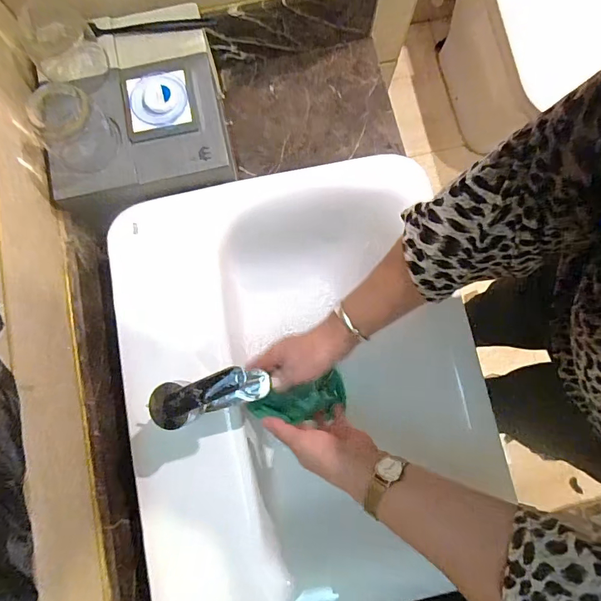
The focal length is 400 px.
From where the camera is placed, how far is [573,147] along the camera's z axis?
26.2cm

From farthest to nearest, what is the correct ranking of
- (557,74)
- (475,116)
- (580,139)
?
(475,116) → (557,74) → (580,139)

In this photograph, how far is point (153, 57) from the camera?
0.55 m

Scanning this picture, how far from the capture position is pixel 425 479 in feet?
1.21

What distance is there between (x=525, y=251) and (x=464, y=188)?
7.9 centimetres

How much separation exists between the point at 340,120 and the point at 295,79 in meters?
0.11

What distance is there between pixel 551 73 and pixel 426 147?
395mm

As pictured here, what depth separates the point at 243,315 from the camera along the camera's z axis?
62.0 centimetres

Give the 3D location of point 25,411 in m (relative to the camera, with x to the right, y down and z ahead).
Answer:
(-0.274, 0.111, 0.404)

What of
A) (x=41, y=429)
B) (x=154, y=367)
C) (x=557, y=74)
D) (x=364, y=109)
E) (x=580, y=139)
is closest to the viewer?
(x=580, y=139)

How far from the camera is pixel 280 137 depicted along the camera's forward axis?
0.68m

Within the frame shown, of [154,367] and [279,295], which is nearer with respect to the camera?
[154,367]

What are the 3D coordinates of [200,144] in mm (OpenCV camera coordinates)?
(-130, -204, 528)

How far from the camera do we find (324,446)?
0.41 meters

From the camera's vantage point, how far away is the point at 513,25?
1.16m

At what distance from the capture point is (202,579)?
46.7 cm

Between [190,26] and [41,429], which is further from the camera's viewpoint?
[190,26]

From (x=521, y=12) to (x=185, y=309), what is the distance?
1275 millimetres

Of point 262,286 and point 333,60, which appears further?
point 333,60

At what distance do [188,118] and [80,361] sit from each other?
1.115ft

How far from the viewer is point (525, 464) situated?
1.26 meters

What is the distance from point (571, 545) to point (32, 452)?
47.3 centimetres

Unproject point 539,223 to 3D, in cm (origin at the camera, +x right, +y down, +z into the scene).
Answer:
(19.2, -6.1, 32.5)
